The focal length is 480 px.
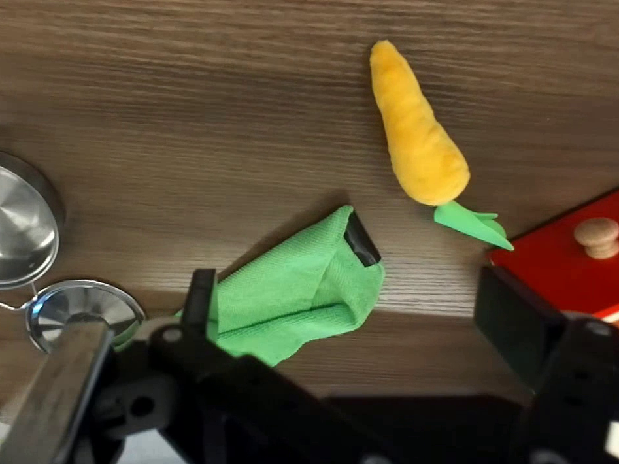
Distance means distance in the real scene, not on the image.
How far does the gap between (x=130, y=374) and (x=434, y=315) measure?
13.52 inches

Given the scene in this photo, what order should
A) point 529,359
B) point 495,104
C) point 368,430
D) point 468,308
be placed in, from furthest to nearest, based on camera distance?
1. point 468,308
2. point 495,104
3. point 529,359
4. point 368,430

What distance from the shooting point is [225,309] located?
37.9 cm

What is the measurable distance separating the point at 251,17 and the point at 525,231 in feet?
0.829

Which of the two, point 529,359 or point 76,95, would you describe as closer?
point 529,359

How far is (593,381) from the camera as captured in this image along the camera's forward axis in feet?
0.312

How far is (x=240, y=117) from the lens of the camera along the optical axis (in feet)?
1.017

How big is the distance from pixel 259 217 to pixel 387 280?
0.118m

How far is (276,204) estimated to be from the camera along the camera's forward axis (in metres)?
0.346

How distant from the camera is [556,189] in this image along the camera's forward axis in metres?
0.361

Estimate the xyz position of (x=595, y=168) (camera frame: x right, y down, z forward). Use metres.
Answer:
(0.199, -0.044, 0.355)

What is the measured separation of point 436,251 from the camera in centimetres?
38.1

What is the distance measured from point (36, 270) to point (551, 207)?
37.5cm

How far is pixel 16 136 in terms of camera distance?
0.301 meters

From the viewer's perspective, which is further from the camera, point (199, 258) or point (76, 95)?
point (199, 258)

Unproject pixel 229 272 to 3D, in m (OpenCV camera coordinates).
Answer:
(-0.063, 0.032, 0.373)

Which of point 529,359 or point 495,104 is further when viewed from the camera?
point 495,104

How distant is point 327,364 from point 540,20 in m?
0.307

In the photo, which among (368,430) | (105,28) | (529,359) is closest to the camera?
(368,430)

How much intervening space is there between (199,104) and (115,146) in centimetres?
6.4

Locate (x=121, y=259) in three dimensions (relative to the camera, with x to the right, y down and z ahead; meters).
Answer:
(-0.144, 0.021, 0.356)

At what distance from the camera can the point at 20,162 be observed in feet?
1.006

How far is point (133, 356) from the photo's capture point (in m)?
0.110
